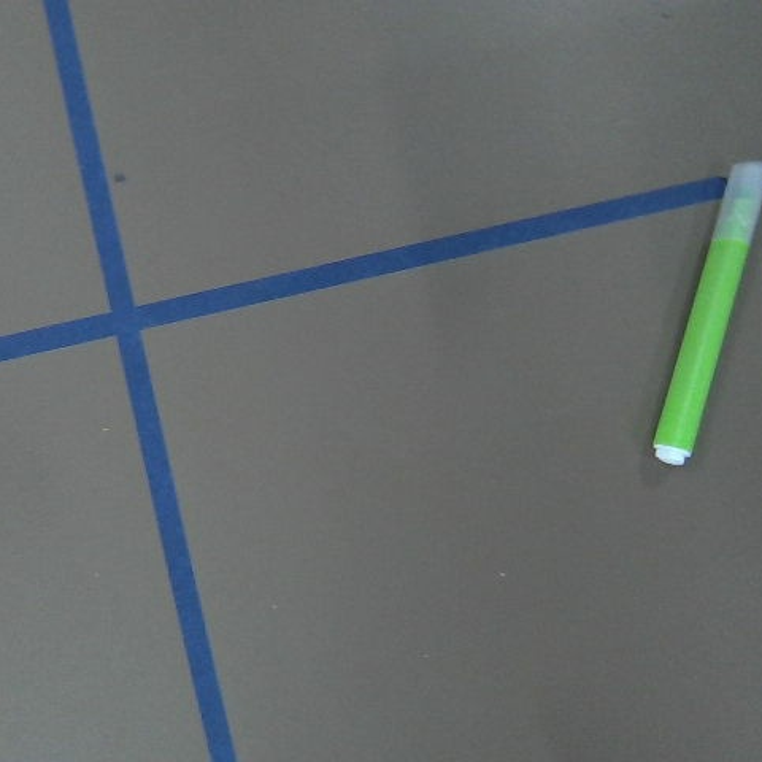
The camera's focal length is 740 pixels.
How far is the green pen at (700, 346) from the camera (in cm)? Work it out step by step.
Real span ≈ 13.5 cm
Endpoints: (668, 462), (753, 163)
Span in pixels = √((753 − 668)² + (462 − 163)²) = 311 px
Depth = focal length × real span / span in pixels = 740 × 13.5 / 311 = 32.1 cm
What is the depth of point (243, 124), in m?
0.315
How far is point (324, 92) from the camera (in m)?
0.318
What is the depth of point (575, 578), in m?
0.319
